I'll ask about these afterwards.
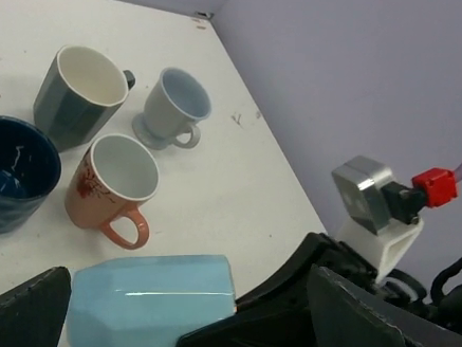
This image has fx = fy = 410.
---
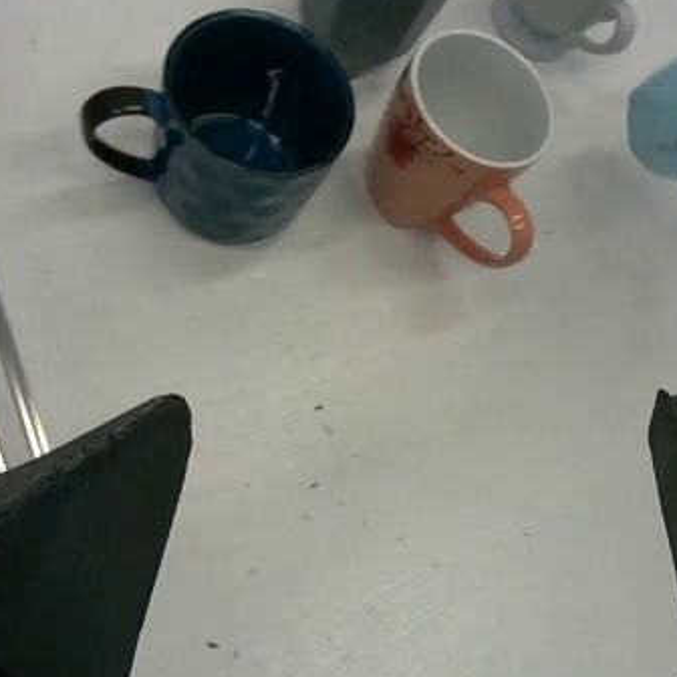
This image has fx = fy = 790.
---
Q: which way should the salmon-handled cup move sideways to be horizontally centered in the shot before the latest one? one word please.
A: right
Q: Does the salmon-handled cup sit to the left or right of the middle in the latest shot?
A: right
